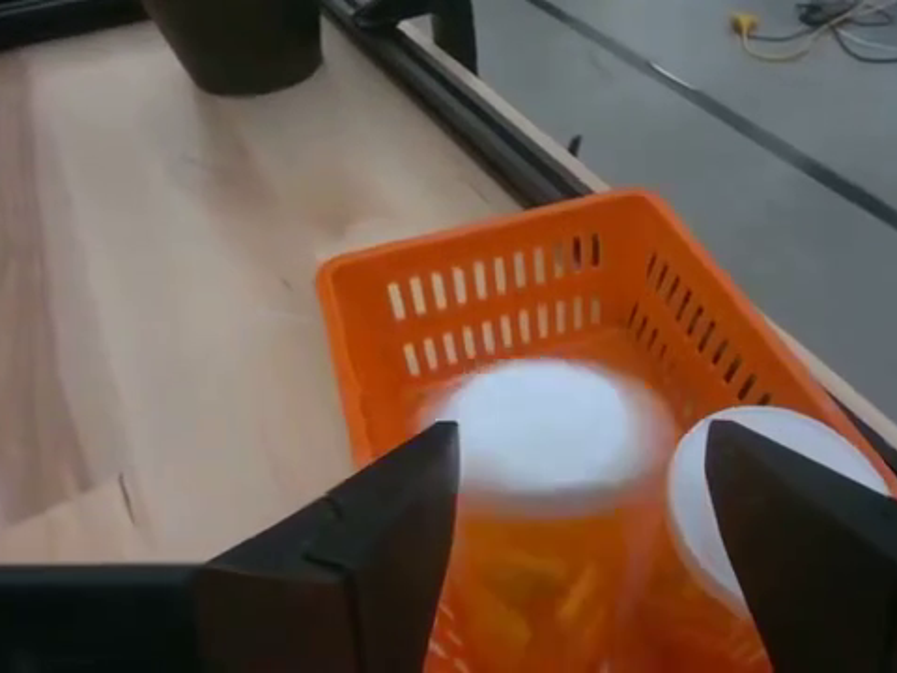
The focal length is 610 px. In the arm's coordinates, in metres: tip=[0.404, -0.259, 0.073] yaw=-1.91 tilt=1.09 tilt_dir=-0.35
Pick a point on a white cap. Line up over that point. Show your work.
White cap: pixel (555, 419)
Going straight down, the gripper lands at: (577, 492)
Gap right in the picture ~ -0.003 m
Gap up in the picture ~ 0.016 m
Picture right, in the arm's axes = (cos(yaw), sin(yaw)) = (cos(-1.91), sin(-1.91)) = (-0.333, -0.943)
Picture up, in the arm's axes = (-sin(yaw), cos(yaw)) = (0.943, -0.333)
Move = gap right * picture right + gap up * picture up = -0.003 * (-0.333, -0.943) + 0.016 * (0.943, -0.333) = (0.016, -0.002) m
Target = tip + move = (0.404, -0.259) + (0.016, -0.002) = (0.420, -0.261) m
Length of the move = sqrt(0.016**2 + (-0.002)**2) = 0.016 m
Lined up before moving (within 0.02 m)? 0.016 < 0.02, so yes
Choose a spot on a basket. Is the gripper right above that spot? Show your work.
Basket: pixel (582, 279)
Going straight down, the gripper lands at: (577, 492)
Gap right in the picture ~ 0.010 m
Gap up in the picture ~ 0.101 m
Picture right, in the arm's axes = (cos(yaw), sin(yaw)) = (cos(-1.91), sin(-1.91)) = (-0.333, -0.943)
Picture up, in the arm's axes = (-sin(yaw), cos(yaw)) = (0.943, -0.333)
Move = gap right * picture right + gap up * picture up = 0.010 * (-0.333, -0.943) + 0.101 * (0.943, -0.333) = (0.092, -0.043) m
Target = tip + move = (0.404, -0.259) + (0.092, -0.043) = (0.496, -0.302) m
Length of the move = sqrt(0.092**2 + (-0.043)**2) = 0.102 m
Lined up (within 0.02 m)? 0.102 >= 0.02, so no
